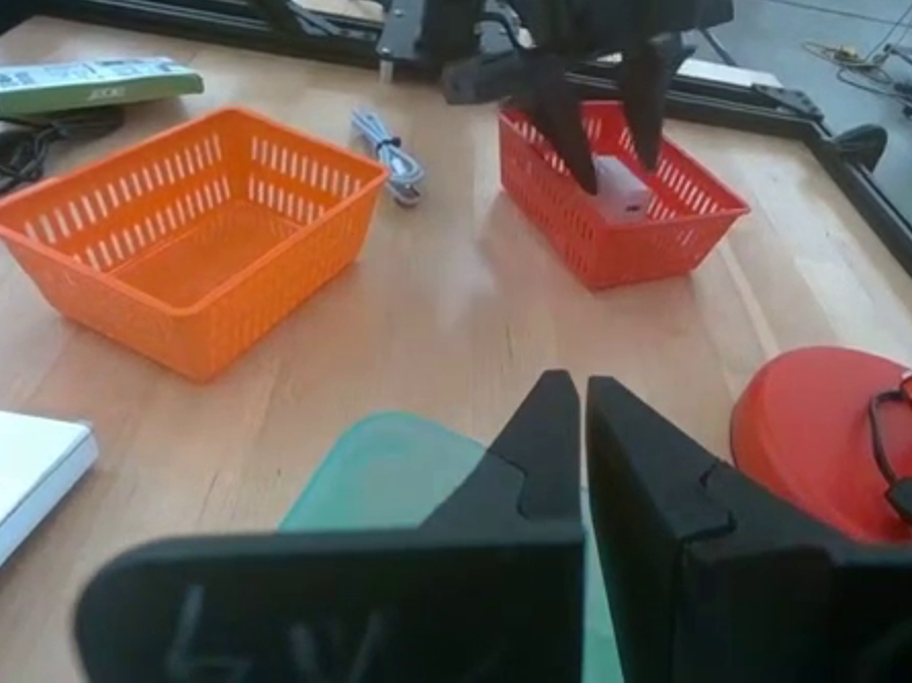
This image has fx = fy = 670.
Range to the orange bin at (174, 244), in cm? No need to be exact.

Its depth is about 37 centimeters.

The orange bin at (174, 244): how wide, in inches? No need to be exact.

The orange bin at (174, 244): about 6 inches.

